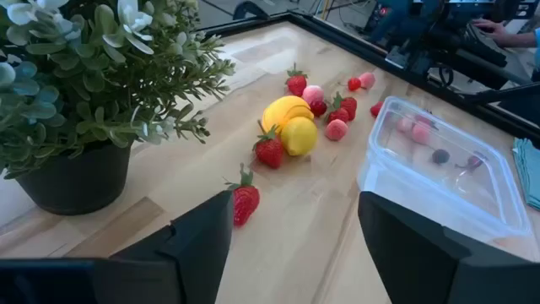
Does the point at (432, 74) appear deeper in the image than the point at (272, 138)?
yep
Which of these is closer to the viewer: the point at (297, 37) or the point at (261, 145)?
the point at (261, 145)
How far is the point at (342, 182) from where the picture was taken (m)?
~0.284 m
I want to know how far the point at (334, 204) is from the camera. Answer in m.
~0.261 m
